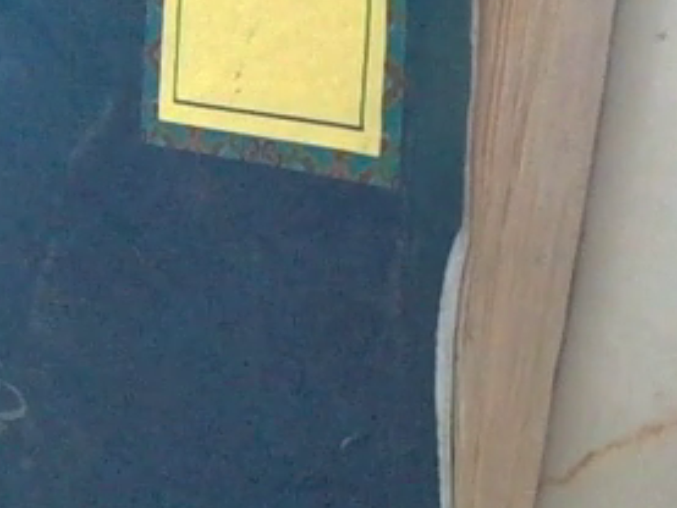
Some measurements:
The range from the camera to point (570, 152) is 8.8 centimetres.
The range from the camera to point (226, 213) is 10.4 centimetres.
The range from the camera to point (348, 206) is 9.6 centimetres.
